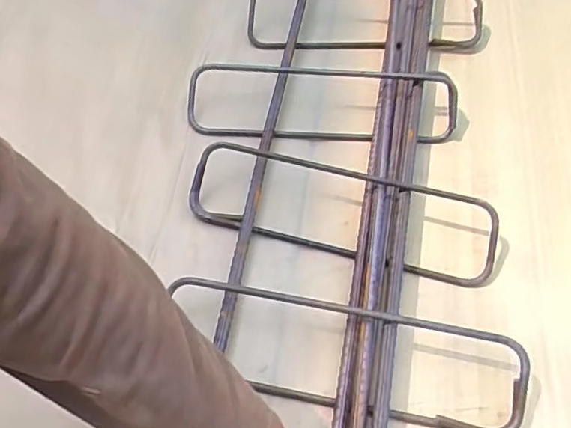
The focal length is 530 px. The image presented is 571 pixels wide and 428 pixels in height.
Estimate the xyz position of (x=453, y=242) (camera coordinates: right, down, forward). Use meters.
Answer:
(0.170, 0.028, 0.537)

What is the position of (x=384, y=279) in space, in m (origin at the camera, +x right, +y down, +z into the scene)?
(0.089, 0.059, 0.480)

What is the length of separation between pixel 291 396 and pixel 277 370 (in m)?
0.02

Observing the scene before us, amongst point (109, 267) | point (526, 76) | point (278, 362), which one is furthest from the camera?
point (526, 76)

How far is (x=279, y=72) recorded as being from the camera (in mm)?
625

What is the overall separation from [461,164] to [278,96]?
22.5cm

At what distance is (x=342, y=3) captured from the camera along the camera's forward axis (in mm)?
742

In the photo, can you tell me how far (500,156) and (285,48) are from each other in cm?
30.8

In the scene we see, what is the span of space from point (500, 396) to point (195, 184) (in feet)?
1.13

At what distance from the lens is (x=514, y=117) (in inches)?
26.54

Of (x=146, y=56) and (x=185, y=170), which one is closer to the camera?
(x=185, y=170)

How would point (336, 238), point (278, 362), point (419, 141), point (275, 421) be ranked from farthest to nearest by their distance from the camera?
point (419, 141), point (336, 238), point (278, 362), point (275, 421)

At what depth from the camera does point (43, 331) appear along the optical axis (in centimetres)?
25.7

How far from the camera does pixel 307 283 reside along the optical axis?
1.660 feet

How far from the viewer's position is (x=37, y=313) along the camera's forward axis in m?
0.25

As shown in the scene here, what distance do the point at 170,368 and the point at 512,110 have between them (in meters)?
0.57

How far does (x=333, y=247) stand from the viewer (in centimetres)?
52.4

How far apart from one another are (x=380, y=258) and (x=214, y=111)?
0.28m

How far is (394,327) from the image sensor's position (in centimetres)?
44.0

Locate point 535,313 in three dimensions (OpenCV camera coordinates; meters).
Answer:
(0.237, 0.095, 0.504)

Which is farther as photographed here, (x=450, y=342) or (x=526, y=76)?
(x=526, y=76)

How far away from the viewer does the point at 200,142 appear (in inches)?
24.55

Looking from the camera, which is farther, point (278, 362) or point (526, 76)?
point (526, 76)
